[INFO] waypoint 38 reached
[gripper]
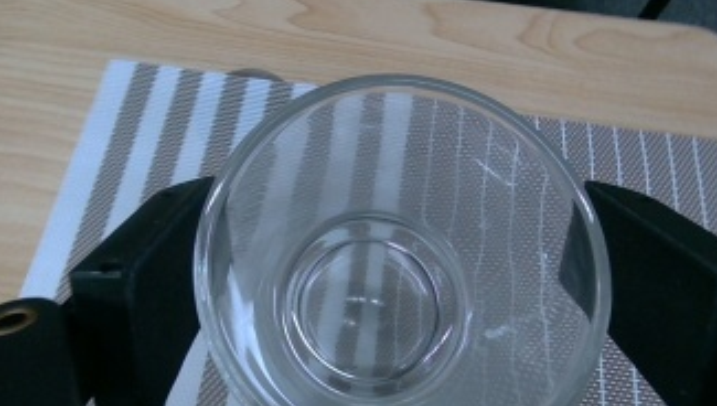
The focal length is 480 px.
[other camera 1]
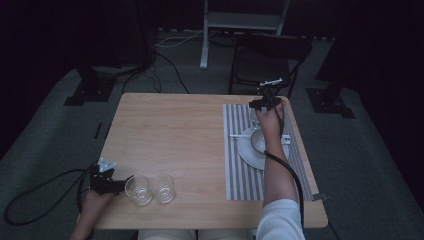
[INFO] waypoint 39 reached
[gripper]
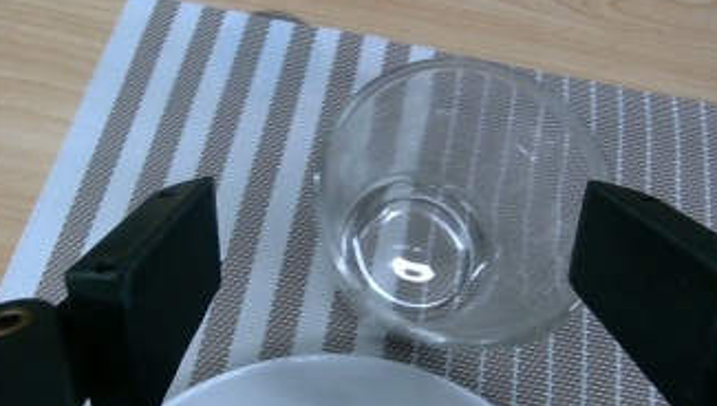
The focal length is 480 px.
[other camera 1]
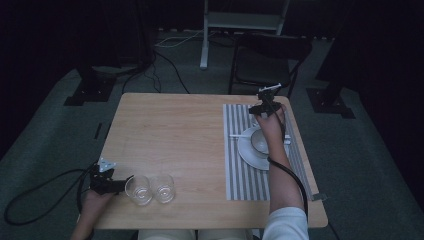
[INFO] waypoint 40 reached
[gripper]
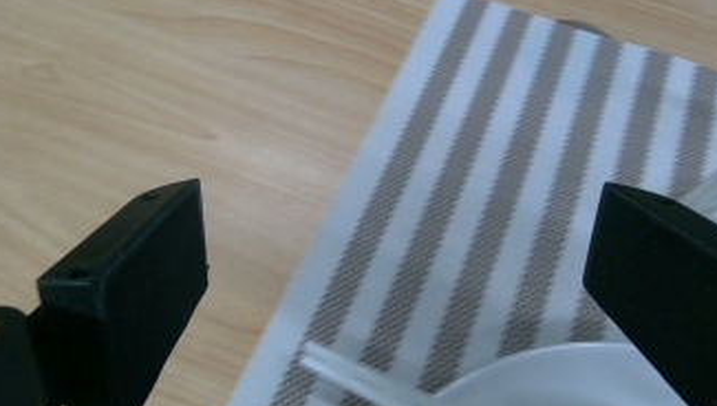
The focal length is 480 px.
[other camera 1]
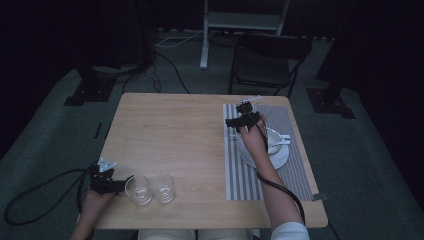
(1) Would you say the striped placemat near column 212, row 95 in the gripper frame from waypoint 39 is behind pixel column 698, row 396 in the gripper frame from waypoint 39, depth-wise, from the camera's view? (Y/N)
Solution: Y
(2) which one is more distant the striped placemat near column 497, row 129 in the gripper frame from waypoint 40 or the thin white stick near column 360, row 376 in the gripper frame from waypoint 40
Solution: The striped placemat is further.
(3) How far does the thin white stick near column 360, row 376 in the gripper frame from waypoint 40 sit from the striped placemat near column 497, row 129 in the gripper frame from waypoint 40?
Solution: Around 12.4 centimetres, point to point.
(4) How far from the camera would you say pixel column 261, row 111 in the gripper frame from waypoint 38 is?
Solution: Estimated at 22.8 centimetres.
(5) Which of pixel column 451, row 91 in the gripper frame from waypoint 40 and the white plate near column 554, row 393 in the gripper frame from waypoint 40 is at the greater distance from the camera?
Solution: Pixel column 451, row 91 in the gripper frame from waypoint 40 is the more distant one.
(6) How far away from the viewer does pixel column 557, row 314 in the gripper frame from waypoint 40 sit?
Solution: 18.5 centimetres or so.
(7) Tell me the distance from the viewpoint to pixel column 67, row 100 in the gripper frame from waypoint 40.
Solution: I'd estimate 22.9 centimetres.
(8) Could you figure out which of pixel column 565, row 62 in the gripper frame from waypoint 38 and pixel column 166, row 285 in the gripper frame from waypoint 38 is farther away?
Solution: pixel column 565, row 62 in the gripper frame from waypoint 38
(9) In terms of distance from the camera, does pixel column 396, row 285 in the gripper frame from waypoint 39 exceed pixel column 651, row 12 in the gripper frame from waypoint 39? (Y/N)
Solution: N
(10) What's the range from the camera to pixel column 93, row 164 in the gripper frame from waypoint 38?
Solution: Depth: 21.5 centimetres.
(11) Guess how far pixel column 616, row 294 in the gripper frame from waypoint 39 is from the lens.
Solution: 8.6 centimetres or so.
